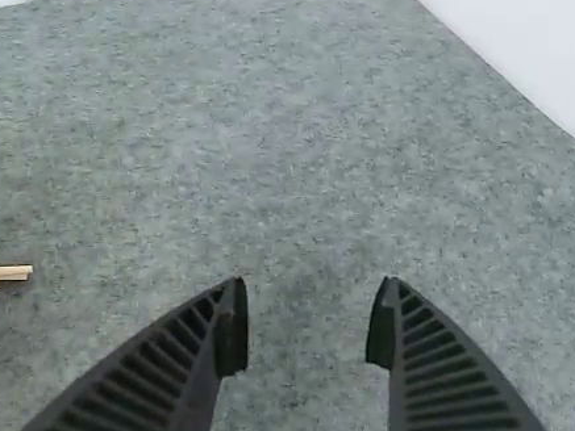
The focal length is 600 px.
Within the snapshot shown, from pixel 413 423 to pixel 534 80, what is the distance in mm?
462

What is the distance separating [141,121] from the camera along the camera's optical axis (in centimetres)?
37.4

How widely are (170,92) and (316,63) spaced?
0.352 feet

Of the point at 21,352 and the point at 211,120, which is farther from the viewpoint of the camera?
the point at 211,120

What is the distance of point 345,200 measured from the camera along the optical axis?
1.192 ft

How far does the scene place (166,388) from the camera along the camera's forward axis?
0.099 m

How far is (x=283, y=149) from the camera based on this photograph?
37.8 cm

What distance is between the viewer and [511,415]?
91 mm

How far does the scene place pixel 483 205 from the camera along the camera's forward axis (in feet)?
1.235

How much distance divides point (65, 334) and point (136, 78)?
0.178 metres

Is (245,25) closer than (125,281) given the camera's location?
No

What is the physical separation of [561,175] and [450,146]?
0.243 feet

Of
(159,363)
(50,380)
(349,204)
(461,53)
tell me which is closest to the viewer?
(159,363)

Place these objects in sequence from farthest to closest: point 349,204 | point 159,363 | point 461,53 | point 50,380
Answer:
point 461,53
point 349,204
point 50,380
point 159,363

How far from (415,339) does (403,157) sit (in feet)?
0.949

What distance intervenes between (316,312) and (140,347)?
22.2cm

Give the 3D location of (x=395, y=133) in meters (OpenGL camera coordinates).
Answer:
(0.072, 0.055, -0.398)

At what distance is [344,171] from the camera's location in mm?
375

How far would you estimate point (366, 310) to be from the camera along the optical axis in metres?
0.327

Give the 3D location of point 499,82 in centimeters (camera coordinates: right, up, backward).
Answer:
(15.5, 9.8, -43.9)

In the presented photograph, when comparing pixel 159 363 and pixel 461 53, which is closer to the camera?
pixel 159 363

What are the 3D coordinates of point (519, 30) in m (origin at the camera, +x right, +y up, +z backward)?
(0.188, 0.150, -0.485)

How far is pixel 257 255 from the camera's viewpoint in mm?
335
